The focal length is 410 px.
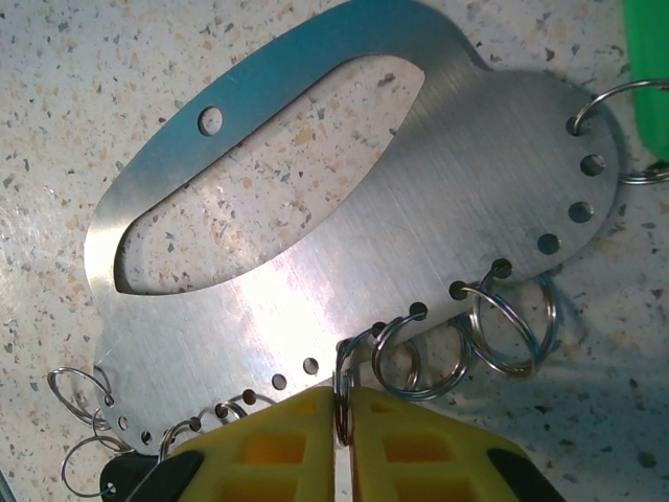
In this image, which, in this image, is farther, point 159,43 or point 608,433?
point 159,43

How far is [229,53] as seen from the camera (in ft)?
0.360

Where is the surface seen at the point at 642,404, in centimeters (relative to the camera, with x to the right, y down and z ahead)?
(6.7, 3.3, 8.9)

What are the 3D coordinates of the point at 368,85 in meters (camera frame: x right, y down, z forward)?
(0.008, -0.042, 0.100)

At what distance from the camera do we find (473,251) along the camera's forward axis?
0.315ft

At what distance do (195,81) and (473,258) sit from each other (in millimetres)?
88

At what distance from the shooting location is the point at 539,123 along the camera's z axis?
3.53 inches

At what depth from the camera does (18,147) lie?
0.134 m

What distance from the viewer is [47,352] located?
5.44 inches

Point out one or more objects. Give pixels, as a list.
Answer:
- keyring [407,392]

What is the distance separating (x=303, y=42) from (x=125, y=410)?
122mm

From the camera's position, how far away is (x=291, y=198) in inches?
4.26

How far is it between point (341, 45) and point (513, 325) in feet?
0.260

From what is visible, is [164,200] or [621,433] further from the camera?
[164,200]

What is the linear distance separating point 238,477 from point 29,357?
0.124m

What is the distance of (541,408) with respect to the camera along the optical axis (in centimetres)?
9.5

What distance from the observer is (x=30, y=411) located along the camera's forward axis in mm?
143

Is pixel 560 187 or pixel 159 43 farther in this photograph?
pixel 159 43
